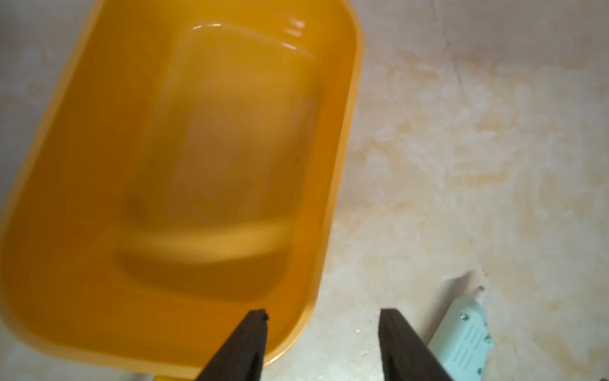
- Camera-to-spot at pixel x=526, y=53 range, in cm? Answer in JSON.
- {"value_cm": 25.7}
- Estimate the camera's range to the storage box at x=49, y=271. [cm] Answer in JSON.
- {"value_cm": 15.0}
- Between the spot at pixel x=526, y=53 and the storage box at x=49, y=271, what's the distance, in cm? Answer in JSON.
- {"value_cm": 45.9}
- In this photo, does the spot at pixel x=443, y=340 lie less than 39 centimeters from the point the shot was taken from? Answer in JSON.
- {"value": true}
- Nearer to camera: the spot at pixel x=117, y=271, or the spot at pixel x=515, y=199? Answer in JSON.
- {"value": "spot at pixel x=117, y=271"}
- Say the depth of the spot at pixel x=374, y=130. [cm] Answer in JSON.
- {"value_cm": 22.4}
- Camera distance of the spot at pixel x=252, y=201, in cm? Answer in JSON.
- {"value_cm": 20.4}
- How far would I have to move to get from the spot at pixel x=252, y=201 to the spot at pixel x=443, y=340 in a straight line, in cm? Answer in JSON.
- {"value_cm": 19.1}
